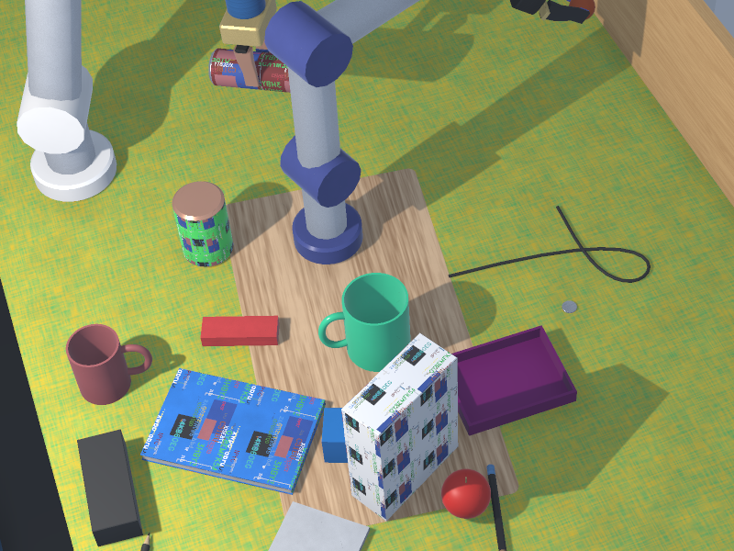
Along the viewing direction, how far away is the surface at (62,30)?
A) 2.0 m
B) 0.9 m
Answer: A
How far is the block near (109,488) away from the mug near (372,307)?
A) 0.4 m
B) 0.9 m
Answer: A
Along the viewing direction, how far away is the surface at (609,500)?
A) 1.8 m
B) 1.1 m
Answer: A
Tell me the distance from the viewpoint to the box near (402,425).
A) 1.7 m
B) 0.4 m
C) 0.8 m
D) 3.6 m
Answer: A
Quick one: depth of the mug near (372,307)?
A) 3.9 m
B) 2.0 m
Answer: B
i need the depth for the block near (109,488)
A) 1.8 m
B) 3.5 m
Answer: A
